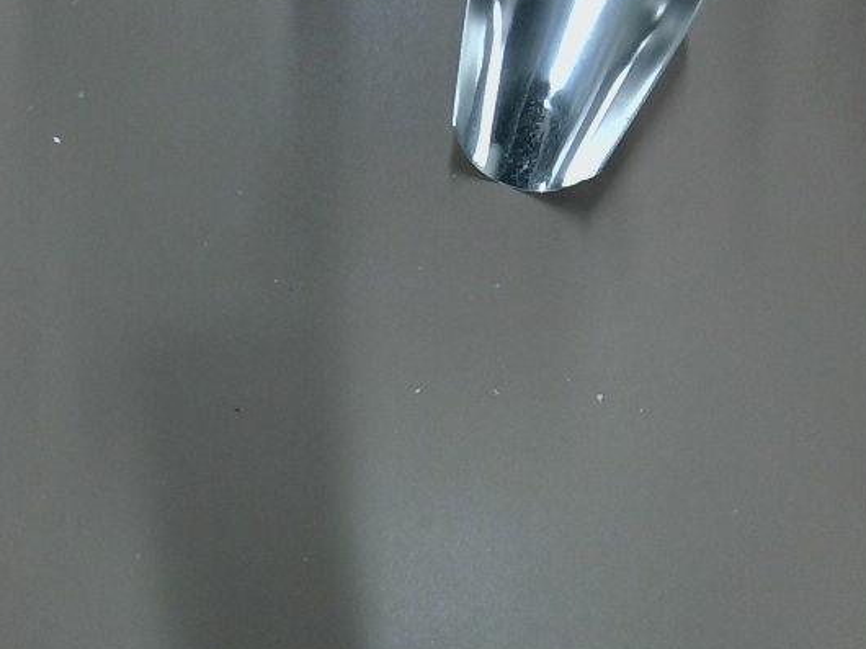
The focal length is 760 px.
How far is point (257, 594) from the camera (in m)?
0.348
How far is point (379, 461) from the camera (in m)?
0.346
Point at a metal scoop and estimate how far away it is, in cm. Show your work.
Location: (575, 18)
Edge pixels: (463, 44), (662, 68)
Apparent span = sqrt((662 - 463)^2 + (68 - 44)^2) = 200 px
Actual span: about 8.6 cm
Distance = focal length * actual span / apparent span = 760 * 8.6 / 200 = 32.7 cm
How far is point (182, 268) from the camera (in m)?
0.346
